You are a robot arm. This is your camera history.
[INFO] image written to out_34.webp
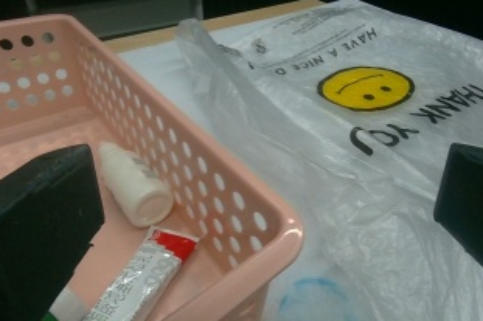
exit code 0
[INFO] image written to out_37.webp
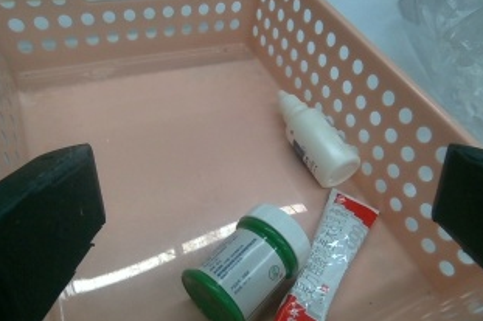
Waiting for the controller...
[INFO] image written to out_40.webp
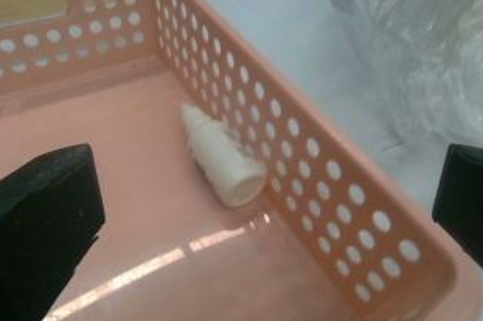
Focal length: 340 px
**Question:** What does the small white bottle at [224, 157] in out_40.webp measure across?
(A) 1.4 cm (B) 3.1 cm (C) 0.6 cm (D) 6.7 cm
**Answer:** B

